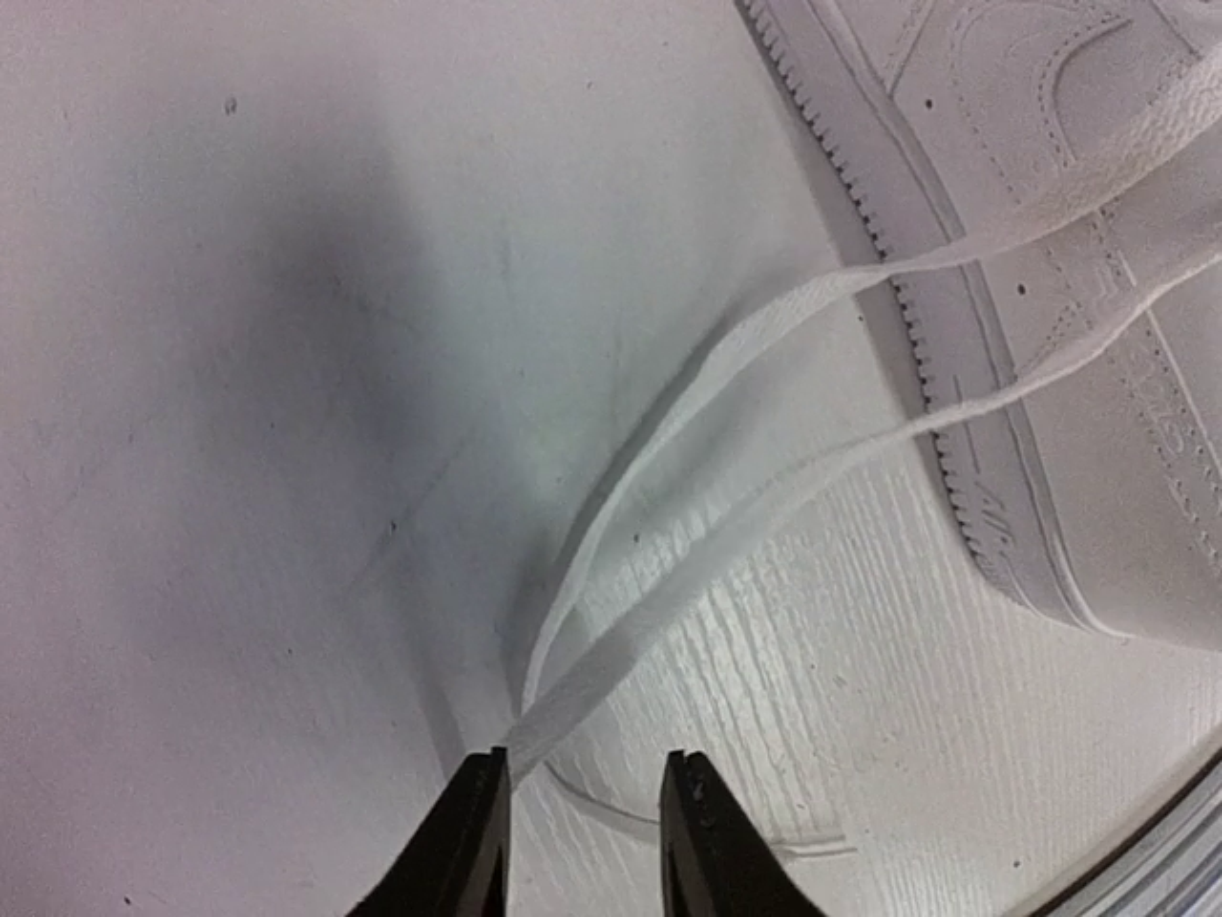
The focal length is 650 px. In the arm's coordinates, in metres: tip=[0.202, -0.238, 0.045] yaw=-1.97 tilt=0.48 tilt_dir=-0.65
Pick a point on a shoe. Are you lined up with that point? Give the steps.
Shoe: at (944, 106)
Where the gripper would land: (568, 676)
Error right in the picture ≈ 0.071 m
Error up in the picture ≈ 0.121 m
Picture right, in the arm's axes = (cos(yaw), sin(yaw)) = (cos(-1.97), sin(-1.97)) = (-0.389, -0.921)
Picture up, in the arm's axes = (-sin(yaw), cos(yaw)) = (0.921, -0.389)
Move = error right × picture right + error up × picture up = 0.071 × (-0.389, -0.921) + 0.121 × (0.921, -0.389) = (0.084, -0.112) m
New position = tip + move = (0.202, -0.238) + (0.084, -0.112) = (0.286, -0.350) m
Distance to move = √(0.084² + (-0.112)²) = 0.140 m
Lined up (within 0.02 m)? 0.140 ≥ 0.02, so no
